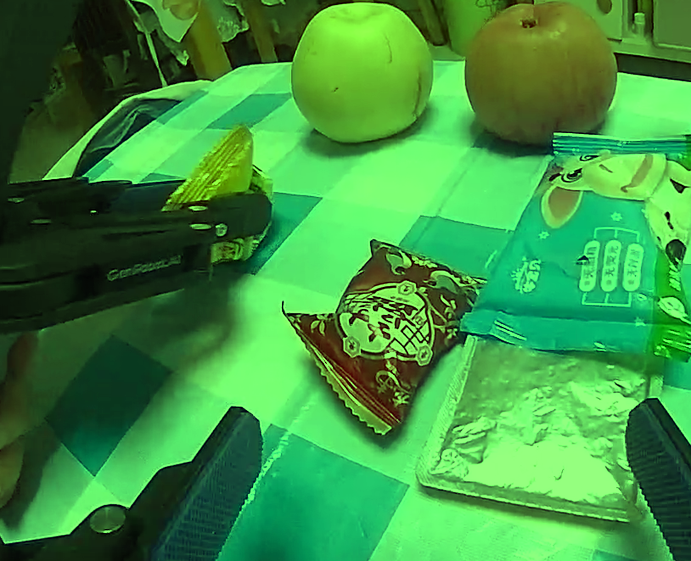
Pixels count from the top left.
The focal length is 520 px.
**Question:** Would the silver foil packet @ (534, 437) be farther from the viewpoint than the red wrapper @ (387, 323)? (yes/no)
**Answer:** no

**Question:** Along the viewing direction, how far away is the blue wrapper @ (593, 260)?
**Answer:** around 14.9 centimetres

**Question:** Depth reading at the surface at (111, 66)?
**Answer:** around 154.7 centimetres

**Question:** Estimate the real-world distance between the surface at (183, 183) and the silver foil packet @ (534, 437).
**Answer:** around 17.9 centimetres

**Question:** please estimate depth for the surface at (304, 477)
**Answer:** around 15.5 centimetres

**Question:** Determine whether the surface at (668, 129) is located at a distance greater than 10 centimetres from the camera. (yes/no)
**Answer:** yes

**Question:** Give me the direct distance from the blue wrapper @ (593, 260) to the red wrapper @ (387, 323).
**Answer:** around 6.8 centimetres

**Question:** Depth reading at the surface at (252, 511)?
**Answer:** around 15.1 centimetres

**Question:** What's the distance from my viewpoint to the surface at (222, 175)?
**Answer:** around 21.6 centimetres

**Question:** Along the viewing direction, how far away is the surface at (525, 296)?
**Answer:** around 15.9 centimetres

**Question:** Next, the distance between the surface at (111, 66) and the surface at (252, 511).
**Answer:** around 178.6 centimetres

